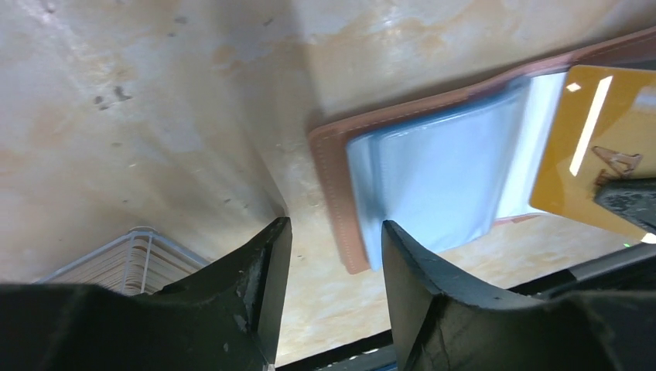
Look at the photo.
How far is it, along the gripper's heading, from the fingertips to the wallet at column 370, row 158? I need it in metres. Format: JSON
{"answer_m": 0.011}

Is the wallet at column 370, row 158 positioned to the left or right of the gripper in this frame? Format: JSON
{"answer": "right"}

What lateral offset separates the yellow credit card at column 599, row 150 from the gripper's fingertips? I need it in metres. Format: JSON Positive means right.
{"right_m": 0.110}

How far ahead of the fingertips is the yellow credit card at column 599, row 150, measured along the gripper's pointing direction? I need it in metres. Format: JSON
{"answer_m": 0.018}

